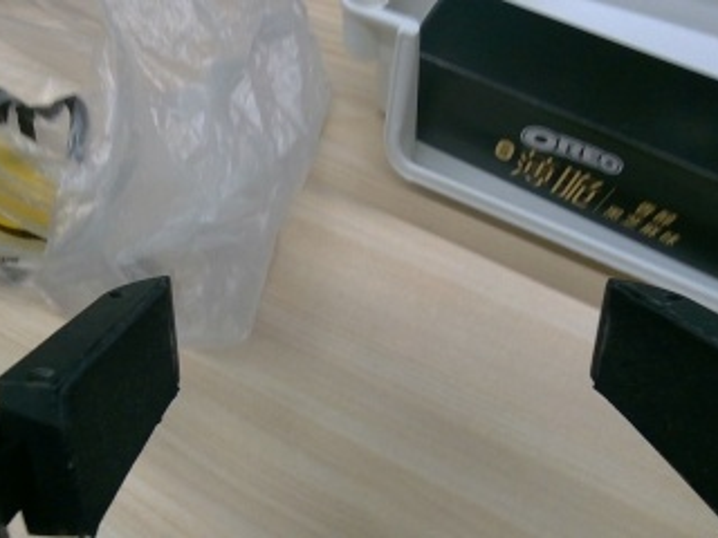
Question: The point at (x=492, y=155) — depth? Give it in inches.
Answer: 9.0 inches

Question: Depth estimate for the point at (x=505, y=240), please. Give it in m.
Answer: 0.231 metres

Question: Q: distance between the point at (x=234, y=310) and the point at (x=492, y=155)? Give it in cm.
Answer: 13.8 centimetres

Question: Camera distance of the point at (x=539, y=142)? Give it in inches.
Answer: 8.2 inches

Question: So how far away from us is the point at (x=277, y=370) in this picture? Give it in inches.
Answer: 8.0 inches

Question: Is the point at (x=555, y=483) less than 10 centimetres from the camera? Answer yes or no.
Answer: no

